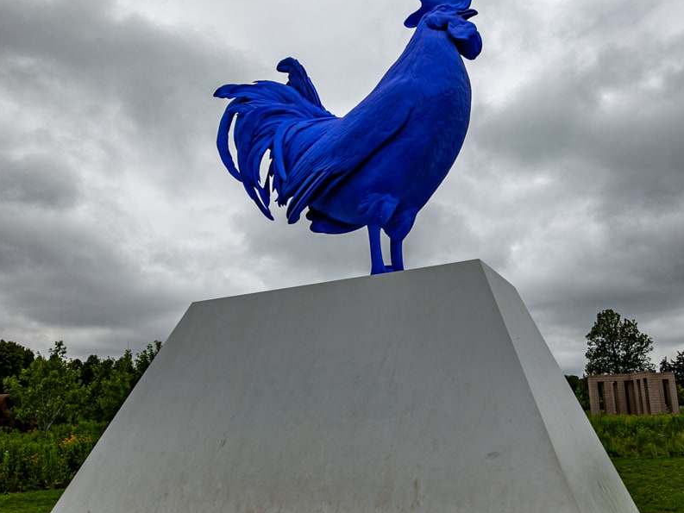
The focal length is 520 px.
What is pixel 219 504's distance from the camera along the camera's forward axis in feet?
16.8

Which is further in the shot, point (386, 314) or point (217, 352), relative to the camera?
point (217, 352)

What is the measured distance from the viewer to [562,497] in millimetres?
3572

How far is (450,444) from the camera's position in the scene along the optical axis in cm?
417

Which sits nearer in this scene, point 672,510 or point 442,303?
point 442,303

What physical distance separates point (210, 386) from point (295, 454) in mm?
1488

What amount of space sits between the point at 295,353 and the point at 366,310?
2.94 feet

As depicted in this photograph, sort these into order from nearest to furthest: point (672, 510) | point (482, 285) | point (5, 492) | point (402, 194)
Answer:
point (482, 285)
point (402, 194)
point (672, 510)
point (5, 492)

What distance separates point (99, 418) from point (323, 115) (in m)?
22.2

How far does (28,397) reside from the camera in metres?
21.8

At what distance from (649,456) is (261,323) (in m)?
12.3

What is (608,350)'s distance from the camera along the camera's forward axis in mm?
40023

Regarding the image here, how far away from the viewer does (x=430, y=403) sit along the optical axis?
14.5 ft

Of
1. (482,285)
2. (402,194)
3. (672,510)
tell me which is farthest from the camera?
(672,510)

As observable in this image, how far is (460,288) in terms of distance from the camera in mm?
4759

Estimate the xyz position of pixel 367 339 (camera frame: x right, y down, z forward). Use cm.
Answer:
(28, 82, 510)

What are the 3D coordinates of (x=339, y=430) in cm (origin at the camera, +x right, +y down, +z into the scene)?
(0, 162, 478)

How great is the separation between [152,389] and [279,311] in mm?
1865

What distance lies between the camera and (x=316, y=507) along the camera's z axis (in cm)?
456

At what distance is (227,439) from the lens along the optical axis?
542 centimetres

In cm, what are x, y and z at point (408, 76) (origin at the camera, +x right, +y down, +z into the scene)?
(72, -185, 543)

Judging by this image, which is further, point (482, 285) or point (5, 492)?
point (5, 492)

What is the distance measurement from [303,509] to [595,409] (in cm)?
2414
